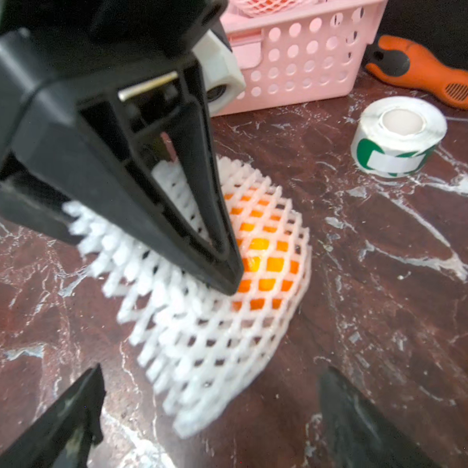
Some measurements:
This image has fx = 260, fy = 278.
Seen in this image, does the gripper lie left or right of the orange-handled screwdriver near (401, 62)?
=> left
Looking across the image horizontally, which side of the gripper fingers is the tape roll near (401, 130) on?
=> right
